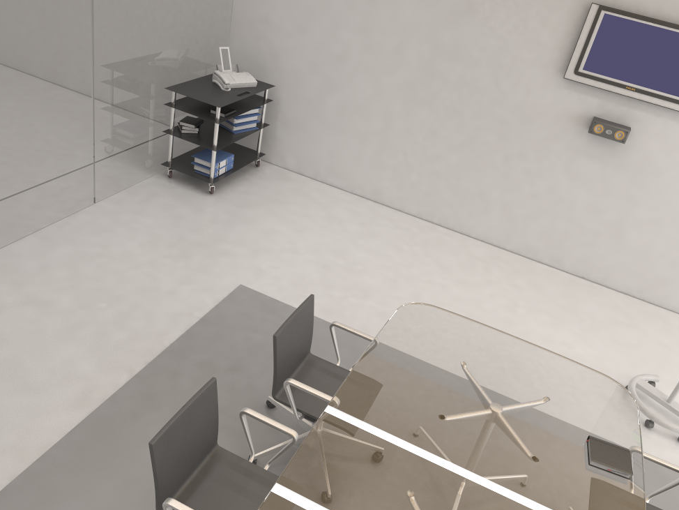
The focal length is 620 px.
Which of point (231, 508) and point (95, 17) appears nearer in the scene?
point (231, 508)

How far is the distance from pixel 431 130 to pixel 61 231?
327 cm

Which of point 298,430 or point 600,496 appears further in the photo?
point 298,430

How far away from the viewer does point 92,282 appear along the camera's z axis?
427 centimetres

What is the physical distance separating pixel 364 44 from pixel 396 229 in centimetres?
172

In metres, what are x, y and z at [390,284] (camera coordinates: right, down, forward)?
(0.41, 0.24, 4.99)

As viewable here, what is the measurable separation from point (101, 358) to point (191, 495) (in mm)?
1443

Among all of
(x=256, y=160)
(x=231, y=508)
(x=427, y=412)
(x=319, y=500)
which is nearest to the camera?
(x=319, y=500)

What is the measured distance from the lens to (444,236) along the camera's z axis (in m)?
5.88

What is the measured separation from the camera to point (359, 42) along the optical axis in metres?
5.63

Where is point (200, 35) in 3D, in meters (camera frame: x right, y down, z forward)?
(-1.27, -2.00, 5.65)

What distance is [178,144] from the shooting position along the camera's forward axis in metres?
5.98

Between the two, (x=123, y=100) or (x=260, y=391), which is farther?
(x=123, y=100)

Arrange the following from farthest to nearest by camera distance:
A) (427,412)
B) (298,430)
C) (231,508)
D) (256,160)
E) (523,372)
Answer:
(256,160) → (298,430) → (523,372) → (427,412) → (231,508)

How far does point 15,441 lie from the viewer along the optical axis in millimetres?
3094

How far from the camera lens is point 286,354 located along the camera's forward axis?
3.09 m

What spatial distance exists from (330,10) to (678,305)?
409 centimetres

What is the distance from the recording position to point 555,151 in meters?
5.34

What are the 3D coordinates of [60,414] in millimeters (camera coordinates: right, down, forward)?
(-1473, 844, 3282)

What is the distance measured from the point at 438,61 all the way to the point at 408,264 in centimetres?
181

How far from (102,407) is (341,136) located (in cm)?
361

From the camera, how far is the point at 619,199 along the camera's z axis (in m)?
5.30

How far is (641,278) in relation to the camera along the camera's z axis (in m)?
5.50
